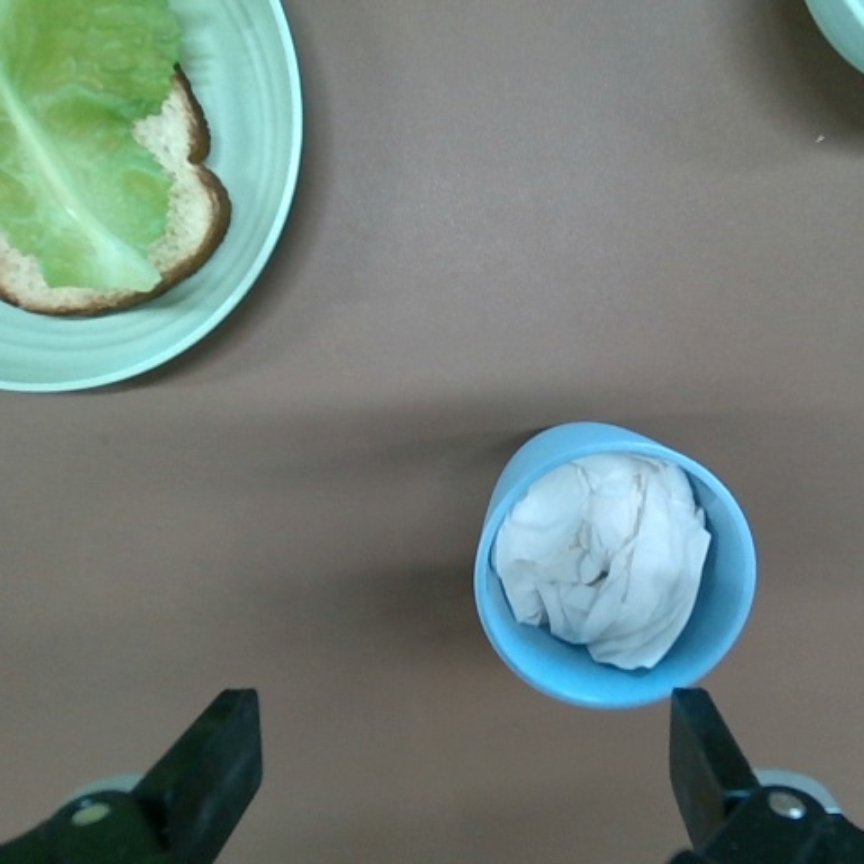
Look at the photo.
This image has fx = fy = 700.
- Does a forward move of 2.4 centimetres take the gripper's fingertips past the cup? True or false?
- False
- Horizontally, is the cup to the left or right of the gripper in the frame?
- Right
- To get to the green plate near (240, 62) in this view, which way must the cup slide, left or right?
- Left
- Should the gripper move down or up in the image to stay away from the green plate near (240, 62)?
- Down
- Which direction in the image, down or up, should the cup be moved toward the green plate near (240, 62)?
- Up
